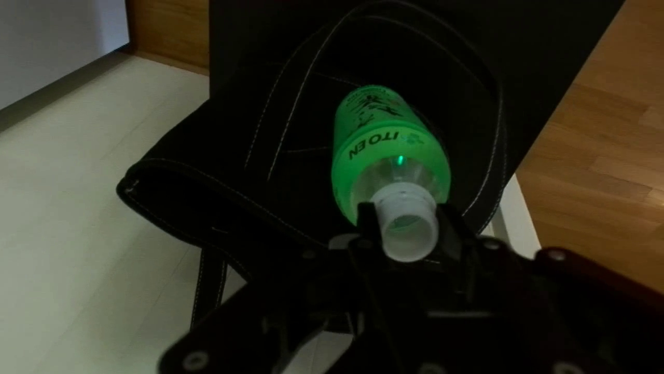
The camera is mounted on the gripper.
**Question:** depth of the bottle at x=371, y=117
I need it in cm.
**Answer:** ~22.0 cm.

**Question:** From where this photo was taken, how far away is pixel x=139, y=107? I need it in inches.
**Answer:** ~37.1 in.

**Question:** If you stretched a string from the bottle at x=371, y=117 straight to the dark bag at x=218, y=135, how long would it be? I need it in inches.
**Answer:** ~10.5 in.

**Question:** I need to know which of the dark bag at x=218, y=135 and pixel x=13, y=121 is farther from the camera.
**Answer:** Pixel x=13, y=121.

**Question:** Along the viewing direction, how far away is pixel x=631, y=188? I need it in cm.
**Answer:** ~111.7 cm.

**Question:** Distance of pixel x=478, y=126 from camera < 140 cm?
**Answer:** Yes.

